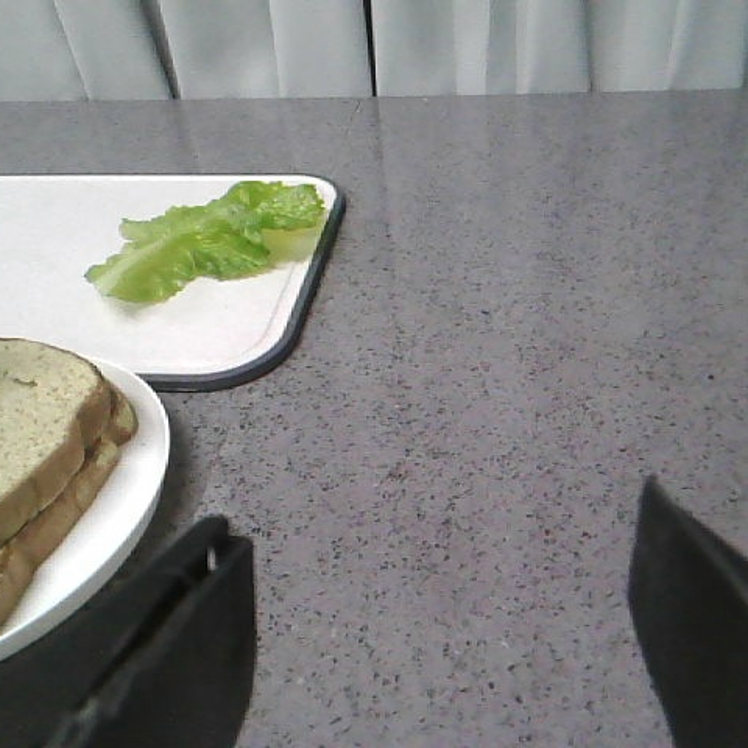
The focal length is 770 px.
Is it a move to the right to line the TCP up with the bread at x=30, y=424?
No
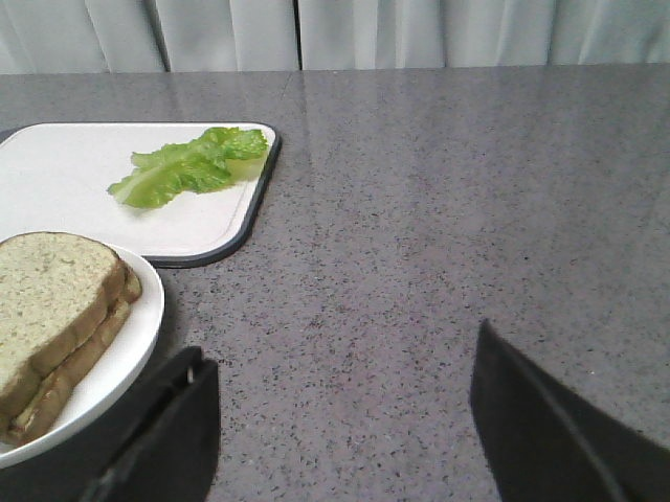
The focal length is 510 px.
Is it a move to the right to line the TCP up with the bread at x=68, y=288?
No
